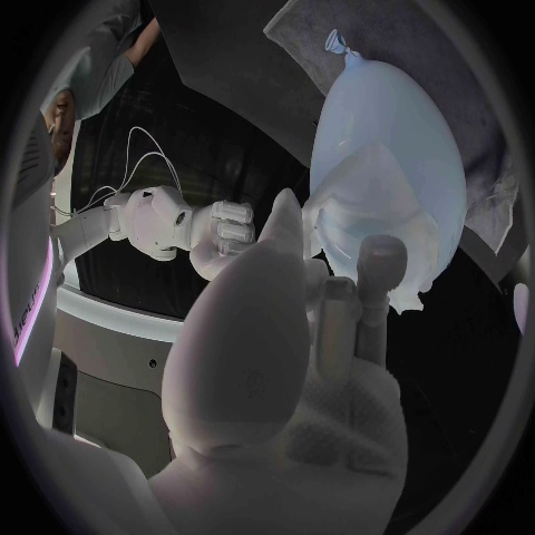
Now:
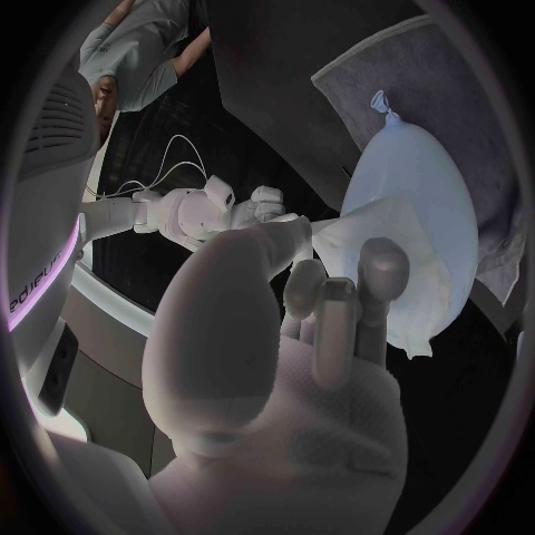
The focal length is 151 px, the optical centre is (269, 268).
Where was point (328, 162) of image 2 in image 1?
[297, 119]
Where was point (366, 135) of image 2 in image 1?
[331, 81]
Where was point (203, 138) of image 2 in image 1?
[169, 122]
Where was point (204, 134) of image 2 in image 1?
[170, 117]
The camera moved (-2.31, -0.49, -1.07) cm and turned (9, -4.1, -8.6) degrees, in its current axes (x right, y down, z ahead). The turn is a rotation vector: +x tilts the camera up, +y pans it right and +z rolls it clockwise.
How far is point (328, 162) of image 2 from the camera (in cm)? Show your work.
Same point in image 1: (297, 119)
Lens distortion: too large to triangulate
Estimated depth ~ 35.5 cm
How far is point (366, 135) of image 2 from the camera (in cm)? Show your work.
Same point in image 1: (331, 81)
Lens distortion: too large to triangulate
Estimated depth ~ 16.5 cm
